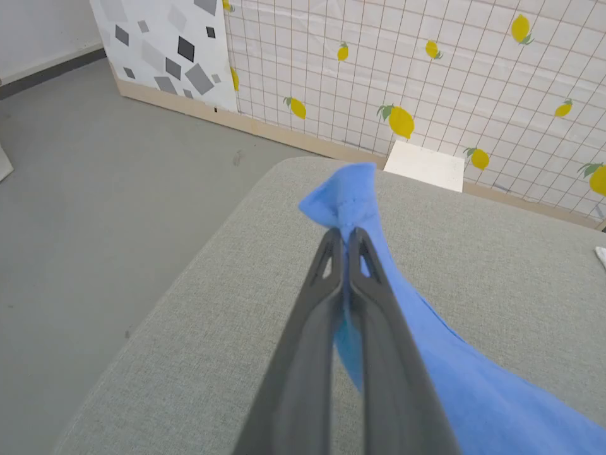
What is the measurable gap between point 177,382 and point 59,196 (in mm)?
959

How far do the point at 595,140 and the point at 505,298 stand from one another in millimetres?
724

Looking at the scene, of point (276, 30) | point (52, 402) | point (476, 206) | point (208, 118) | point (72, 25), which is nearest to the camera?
point (476, 206)

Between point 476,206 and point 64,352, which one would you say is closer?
point 476,206

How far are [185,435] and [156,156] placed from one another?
1045 mm

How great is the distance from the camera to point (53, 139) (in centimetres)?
117.0

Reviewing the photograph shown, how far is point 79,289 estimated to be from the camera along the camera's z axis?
77.8 cm

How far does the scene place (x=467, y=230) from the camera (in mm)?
406

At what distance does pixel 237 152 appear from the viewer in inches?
45.39

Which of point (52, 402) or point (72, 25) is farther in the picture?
point (72, 25)

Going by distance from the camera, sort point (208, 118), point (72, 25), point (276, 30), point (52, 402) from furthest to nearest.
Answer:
point (72, 25) > point (208, 118) > point (276, 30) > point (52, 402)

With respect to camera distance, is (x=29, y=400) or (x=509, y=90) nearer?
(x=29, y=400)

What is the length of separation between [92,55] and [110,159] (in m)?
0.864

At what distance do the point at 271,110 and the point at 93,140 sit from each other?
65.6 cm

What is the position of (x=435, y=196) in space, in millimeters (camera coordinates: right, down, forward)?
(203, -48, 458)

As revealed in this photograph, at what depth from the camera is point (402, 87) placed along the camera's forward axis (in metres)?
0.843

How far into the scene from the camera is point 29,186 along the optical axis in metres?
1.006

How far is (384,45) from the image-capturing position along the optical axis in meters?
0.787

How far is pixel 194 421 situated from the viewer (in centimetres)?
26.5

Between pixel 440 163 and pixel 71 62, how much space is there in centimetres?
171.3

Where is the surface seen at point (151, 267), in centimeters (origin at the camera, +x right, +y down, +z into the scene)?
(-37.8, 10.0, 82.2)

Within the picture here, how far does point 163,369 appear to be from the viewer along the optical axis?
0.960 feet

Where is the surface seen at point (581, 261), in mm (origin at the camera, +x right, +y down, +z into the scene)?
(367, 46, 370)
